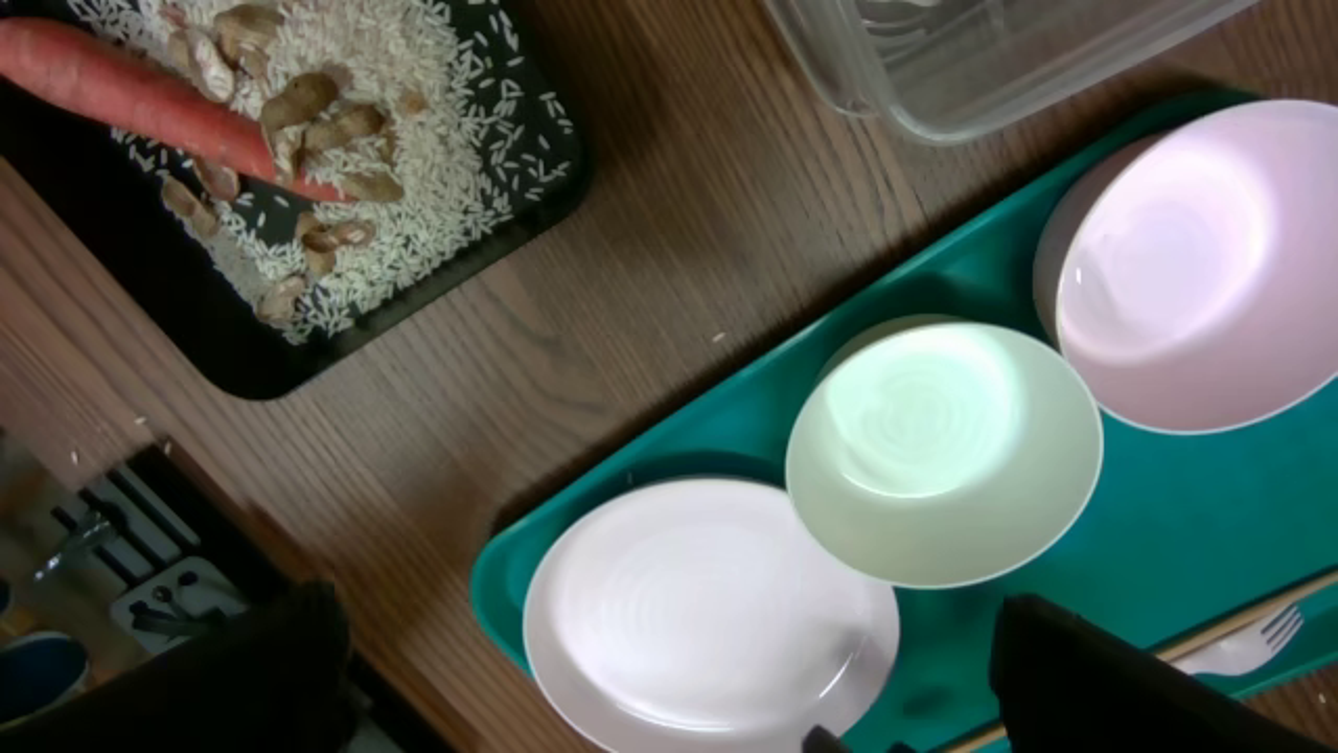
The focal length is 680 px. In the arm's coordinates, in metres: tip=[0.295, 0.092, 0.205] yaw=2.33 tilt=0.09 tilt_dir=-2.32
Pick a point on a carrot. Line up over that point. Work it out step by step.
Carrot: at (57, 61)
Spot straight below the gripper: (673, 280)
Error right in the image ≈ -0.227 m
Error up in the image ≈ 0.083 m
Image right, in the arm's axes = (cos(yaw), sin(yaw)) = (cos(2.33), sin(2.33)) = (-0.688, 0.725)
Image up, in the arm's axes = (-sin(yaw), cos(yaw)) = (-0.725, -0.688)
Move = error right * image right + error up * image up = -0.227 * (-0.688, 0.725) + 0.083 * (-0.725, -0.688) = (0.096, -0.222) m
Goal = tip + move = (0.295, 0.092) + (0.096, -0.222) = (0.391, -0.130) m
Distance to move = sqrt(0.096^2 + (-0.222)^2) = 0.242 m
Lined up before the move (within 0.02 m)? 0.242 >= 0.02, so no
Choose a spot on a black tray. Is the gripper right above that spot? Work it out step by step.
Black tray: at (57, 147)
Spot straight below the gripper: (673, 280)
Error right in the image ≈ -0.250 m
Error up in the image ≈ 0.053 m
Image right, in the arm's axes = (cos(yaw), sin(yaw)) = (cos(2.33), sin(2.33)) = (-0.688, 0.725)
Image up, in the arm's axes = (-sin(yaw), cos(yaw)) = (-0.725, -0.688)
Move = error right * image right + error up * image up = -0.250 * (-0.688, 0.725) + 0.053 * (-0.725, -0.688) = (0.134, -0.218) m
Goal = tip + move = (0.295, 0.092) + (0.134, -0.218) = (0.429, -0.126) m
Distance to move = sqrt(0.134^2 + (-0.218)^2) = 0.256 m
Lined up (within 0.02 m)? 0.256 >= 0.02, so no
